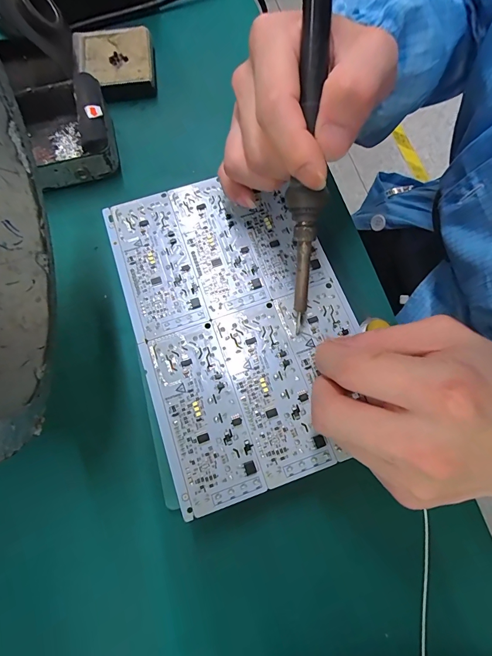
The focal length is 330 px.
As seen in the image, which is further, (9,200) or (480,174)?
(480,174)

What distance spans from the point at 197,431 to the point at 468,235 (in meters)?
0.272

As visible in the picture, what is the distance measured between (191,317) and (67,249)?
11.9 centimetres

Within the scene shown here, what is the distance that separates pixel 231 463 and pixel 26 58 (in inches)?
16.24

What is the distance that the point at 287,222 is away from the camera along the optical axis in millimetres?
236

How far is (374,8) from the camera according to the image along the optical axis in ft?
0.618

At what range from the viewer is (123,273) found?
225 millimetres

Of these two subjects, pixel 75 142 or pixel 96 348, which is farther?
pixel 75 142

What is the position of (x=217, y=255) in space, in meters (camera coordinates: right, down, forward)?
(-0.019, -0.050, 0.228)

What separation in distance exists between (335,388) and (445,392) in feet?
0.163

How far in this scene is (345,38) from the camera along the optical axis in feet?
0.511

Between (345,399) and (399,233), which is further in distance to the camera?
(399,233)

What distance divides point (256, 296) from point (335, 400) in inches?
3.58

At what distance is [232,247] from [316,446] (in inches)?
5.46

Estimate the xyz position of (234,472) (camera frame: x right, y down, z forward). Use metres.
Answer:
(-0.006, 0.081, 0.187)

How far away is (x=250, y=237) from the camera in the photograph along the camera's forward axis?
232mm

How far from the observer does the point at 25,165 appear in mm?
186

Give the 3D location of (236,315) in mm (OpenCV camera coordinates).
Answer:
(-6, -8, 216)

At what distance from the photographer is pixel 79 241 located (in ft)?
0.846

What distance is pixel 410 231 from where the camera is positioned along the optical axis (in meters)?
0.409

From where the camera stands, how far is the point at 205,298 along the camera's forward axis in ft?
0.719

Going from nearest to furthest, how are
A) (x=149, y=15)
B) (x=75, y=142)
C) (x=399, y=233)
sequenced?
(x=75, y=142), (x=149, y=15), (x=399, y=233)

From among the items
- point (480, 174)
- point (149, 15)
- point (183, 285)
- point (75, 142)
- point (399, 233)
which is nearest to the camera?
point (183, 285)
